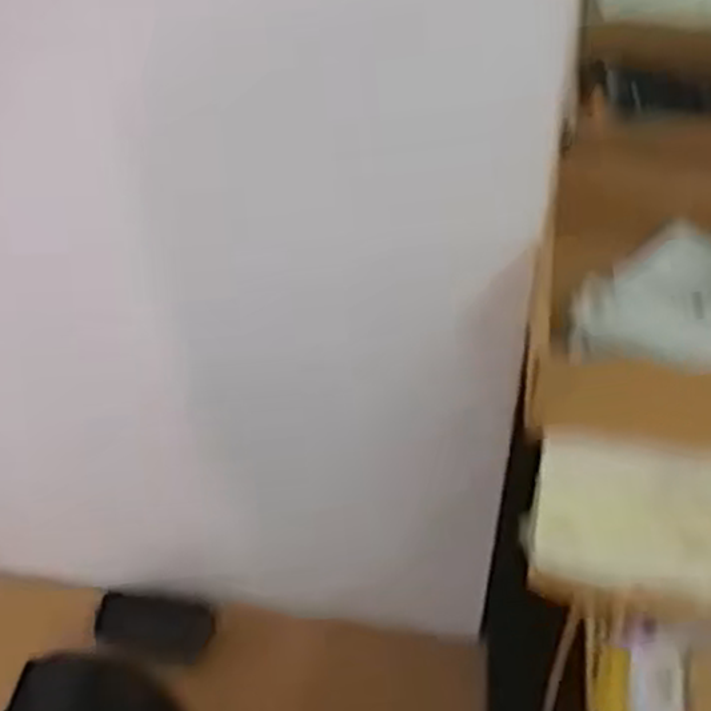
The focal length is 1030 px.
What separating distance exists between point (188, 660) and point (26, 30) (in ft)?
1.878

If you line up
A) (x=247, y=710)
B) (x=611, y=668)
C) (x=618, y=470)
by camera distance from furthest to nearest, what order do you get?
1. (x=247, y=710)
2. (x=618, y=470)
3. (x=611, y=668)

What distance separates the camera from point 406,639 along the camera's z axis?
3.095 feet

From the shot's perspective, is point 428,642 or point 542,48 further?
point 428,642

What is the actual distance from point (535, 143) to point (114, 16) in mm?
247

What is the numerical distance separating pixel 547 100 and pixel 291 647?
1.893ft

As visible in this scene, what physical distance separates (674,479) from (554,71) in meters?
0.240

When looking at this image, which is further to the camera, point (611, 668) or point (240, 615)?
point (240, 615)

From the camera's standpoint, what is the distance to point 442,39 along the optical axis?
0.533 meters

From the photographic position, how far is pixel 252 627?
0.958 m

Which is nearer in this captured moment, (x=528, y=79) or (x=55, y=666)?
(x=528, y=79)

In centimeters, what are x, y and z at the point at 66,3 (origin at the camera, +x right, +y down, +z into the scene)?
(-16.0, -19.4, 56.7)

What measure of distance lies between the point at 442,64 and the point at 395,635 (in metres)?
0.573

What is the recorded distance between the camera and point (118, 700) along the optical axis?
91.1cm

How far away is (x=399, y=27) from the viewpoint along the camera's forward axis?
53.1cm

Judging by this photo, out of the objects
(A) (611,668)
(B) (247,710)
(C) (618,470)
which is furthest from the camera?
(B) (247,710)

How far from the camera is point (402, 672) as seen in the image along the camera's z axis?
0.917 m

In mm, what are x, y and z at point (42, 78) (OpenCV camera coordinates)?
(-196, -174, 644)

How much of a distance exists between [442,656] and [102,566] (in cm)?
33.3

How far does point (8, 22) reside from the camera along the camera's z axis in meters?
0.591

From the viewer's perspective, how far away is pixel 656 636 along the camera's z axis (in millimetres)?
550

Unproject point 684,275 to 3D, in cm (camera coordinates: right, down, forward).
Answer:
(21.4, -5.2, 67.1)

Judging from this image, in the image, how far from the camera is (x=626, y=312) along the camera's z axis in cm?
64.9
